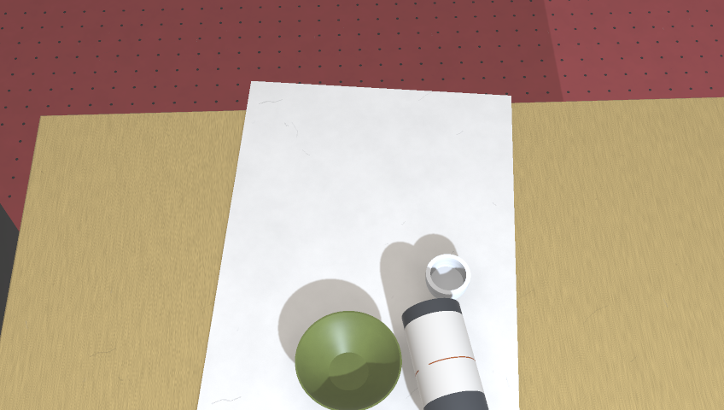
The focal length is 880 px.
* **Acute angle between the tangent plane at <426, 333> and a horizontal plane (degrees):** 28 degrees
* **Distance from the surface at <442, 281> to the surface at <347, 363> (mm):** 143 millimeters
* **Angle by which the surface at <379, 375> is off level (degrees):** 42 degrees
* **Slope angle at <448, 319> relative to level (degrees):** 21 degrees
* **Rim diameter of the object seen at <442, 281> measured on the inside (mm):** 40 millimeters
